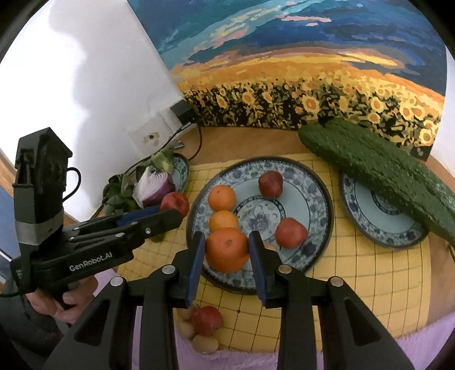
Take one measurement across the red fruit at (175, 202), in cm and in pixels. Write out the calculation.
True span ≈ 2.9 cm
Endpoints: (162, 199), (189, 207)
Span in pixels = √((189 - 162)² + (207 - 199)²) = 28 px
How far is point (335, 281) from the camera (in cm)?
6.2
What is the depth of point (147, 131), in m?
0.372
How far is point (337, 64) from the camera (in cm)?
14.2
